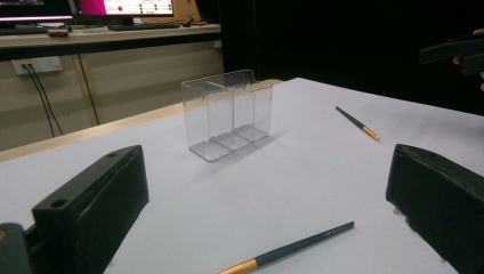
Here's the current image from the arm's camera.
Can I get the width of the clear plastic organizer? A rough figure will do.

13 cm or so.

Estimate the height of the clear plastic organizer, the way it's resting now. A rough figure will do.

Its top is 10 cm up.

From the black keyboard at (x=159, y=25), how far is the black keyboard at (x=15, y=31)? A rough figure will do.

72 cm

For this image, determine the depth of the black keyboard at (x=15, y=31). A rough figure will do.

It's about 117 cm away.

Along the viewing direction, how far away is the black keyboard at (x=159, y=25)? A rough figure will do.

160 cm or so.

